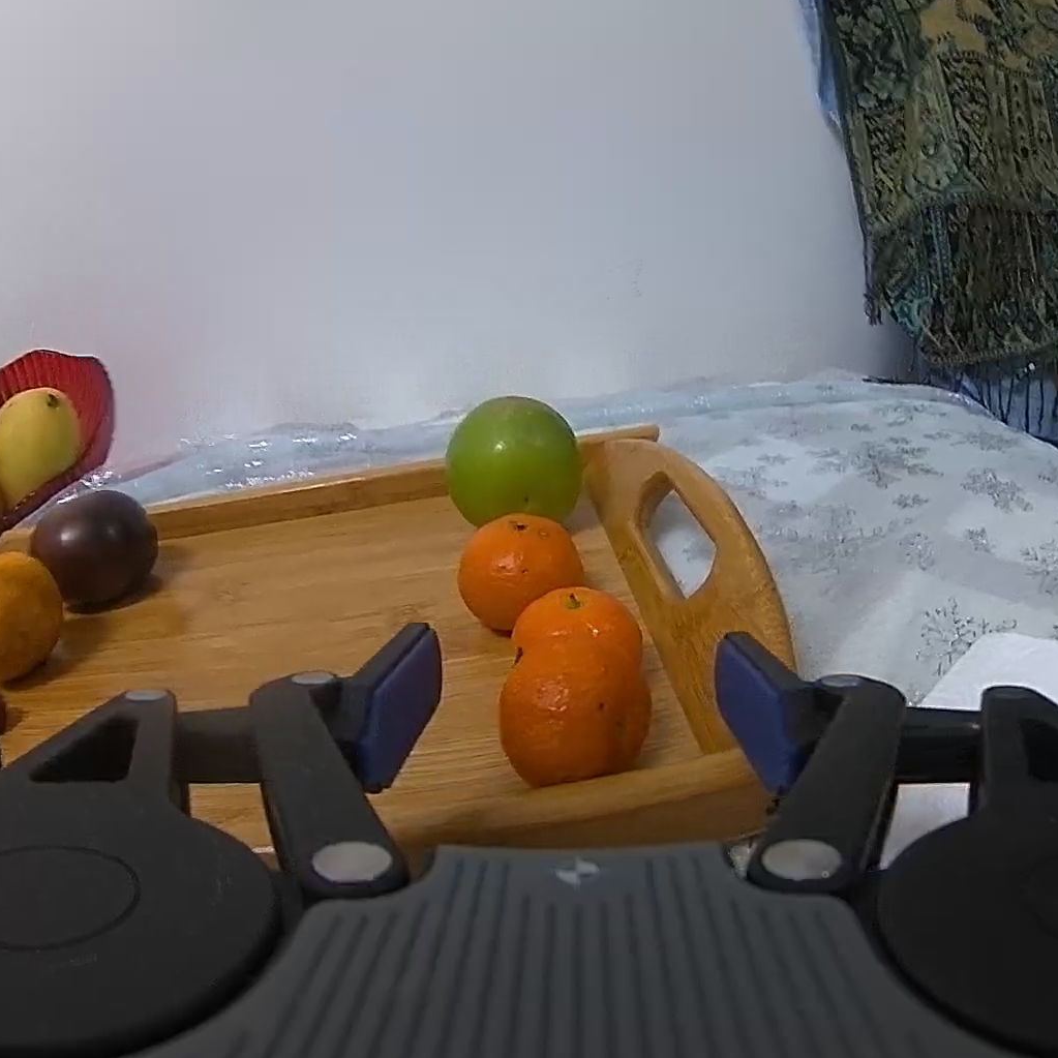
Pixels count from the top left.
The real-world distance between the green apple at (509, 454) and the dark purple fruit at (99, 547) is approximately 19 centimeters.
